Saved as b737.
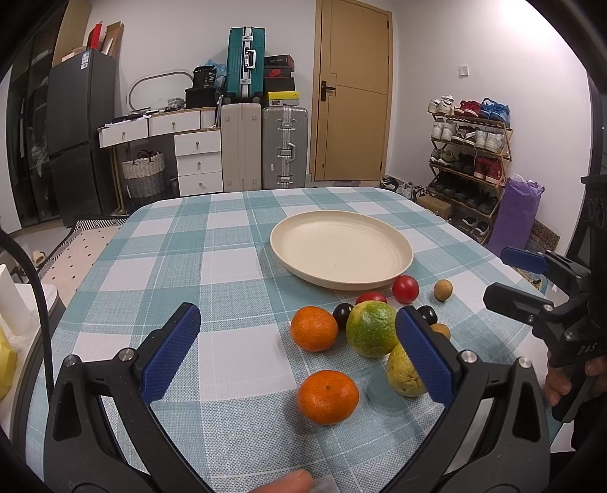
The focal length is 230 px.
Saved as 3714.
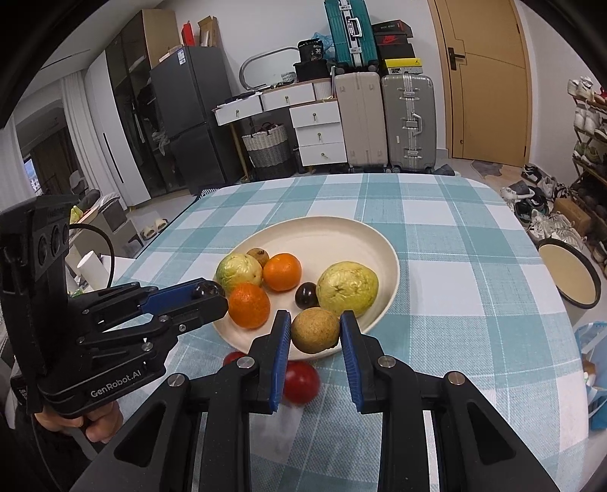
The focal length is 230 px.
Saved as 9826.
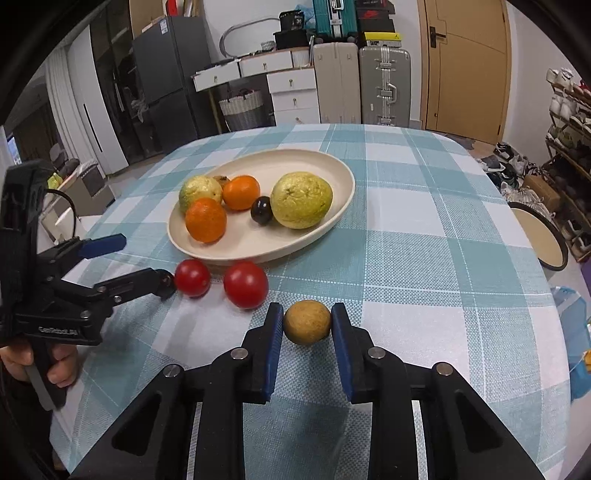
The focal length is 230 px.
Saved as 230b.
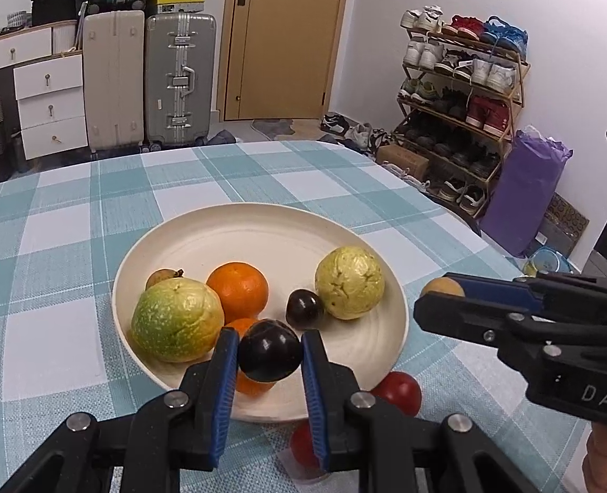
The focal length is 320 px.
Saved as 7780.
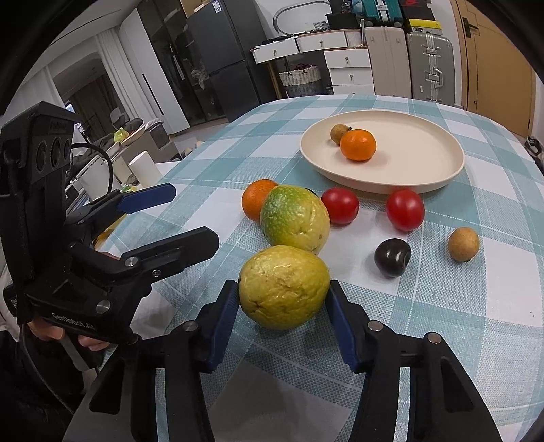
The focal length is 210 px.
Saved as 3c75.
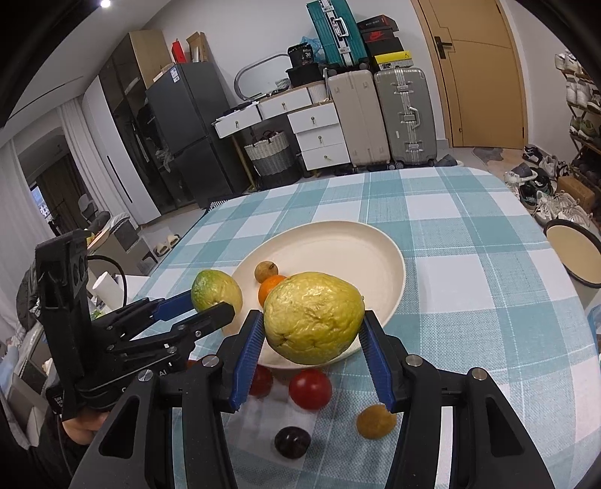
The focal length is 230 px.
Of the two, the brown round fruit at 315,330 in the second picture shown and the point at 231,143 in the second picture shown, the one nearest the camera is the brown round fruit at 315,330 in the second picture shown.
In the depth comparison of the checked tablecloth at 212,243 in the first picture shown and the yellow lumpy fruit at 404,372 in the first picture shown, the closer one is the yellow lumpy fruit.
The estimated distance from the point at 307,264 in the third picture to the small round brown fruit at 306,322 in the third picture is 7.1 cm.
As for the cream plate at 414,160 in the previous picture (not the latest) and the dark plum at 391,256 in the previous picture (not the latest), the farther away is the cream plate.
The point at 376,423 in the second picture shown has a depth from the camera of 13.0 cm.
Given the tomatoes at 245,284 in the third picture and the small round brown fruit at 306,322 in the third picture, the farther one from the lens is the tomatoes.
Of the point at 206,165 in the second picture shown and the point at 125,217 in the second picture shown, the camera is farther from the point at 206,165 in the second picture shown.
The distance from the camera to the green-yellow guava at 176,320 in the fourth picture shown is 14.7 cm.
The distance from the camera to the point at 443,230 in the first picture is 42.3 cm.
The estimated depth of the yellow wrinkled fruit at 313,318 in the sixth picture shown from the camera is 9.2 cm.
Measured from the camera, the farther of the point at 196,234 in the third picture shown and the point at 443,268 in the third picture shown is the point at 196,234 in the third picture shown.
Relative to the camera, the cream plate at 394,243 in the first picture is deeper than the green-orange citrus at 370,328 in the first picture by 17.5 cm.
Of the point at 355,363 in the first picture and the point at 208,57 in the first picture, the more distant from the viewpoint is the point at 208,57 in the first picture.
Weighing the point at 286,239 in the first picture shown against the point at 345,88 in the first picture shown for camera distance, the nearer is the point at 286,239 in the first picture shown.
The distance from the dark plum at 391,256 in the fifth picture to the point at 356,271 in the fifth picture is 2.9 cm.
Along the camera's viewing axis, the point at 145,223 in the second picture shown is 220.3 cm out.
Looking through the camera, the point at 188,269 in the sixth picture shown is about 38.1 cm away.
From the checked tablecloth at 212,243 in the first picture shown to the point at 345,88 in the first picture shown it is 268.4 cm.
